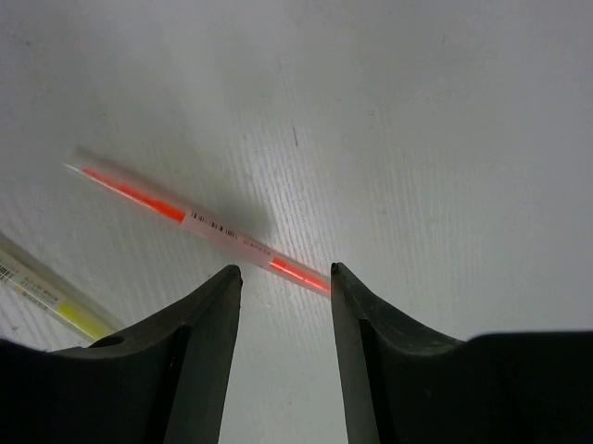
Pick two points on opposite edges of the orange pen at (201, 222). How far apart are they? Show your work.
Physical size ~ 1.3 cm
Edges: (196, 233), (208, 210)
Size in the image = sqrt((208 - 196)**2 + (233 - 210)**2) = 26 px
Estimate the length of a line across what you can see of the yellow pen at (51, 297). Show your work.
Physical size ~ 1.1 cm
Edges: (42, 310), (57, 289)
Size in the image = sqrt((57 - 42)**2 + (310 - 289)**2) = 26 px
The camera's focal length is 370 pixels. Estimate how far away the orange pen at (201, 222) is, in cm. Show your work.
Depth = focal length * physical size / size in the image = 370 * 1.3 / 26 = 18.5 cm
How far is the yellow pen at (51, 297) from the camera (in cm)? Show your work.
Depth = focal length * physical size / size in the image = 370 * 1.1 / 26 = 15.7 cm
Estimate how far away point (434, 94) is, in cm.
20.3
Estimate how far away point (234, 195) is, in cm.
18.0
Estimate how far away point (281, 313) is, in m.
0.202
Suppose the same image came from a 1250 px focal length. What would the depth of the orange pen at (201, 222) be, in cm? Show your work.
Depth = focal length * physical size / size in the image = 1250 * 1.3 / 26 = 62.5 cm
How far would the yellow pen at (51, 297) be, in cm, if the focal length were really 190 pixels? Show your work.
Depth = focal length * physical size / size in the image = 190 * 1.1 / 26 = 8.0 cm
